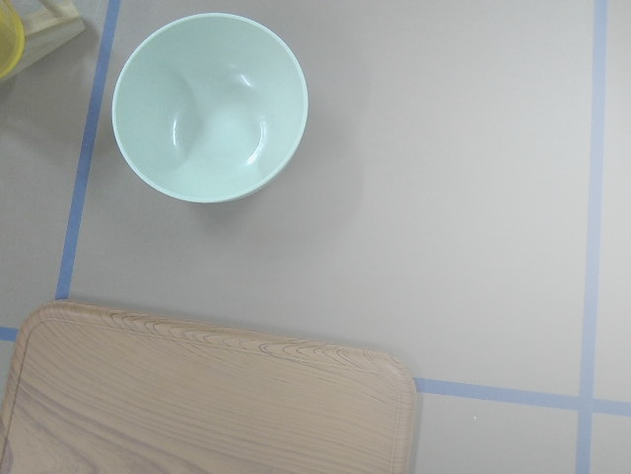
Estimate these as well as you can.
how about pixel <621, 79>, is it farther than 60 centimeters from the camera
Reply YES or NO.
NO
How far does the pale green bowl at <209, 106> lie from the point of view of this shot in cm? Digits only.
36.3
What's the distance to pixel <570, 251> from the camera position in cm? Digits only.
34.3
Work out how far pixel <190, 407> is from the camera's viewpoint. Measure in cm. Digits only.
33.2
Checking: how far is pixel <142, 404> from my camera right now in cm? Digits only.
33.4
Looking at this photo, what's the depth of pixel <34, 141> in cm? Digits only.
37.7
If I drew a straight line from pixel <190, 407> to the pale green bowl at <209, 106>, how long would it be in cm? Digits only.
22.9
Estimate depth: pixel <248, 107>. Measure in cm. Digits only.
36.2
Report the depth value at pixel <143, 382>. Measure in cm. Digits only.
33.6
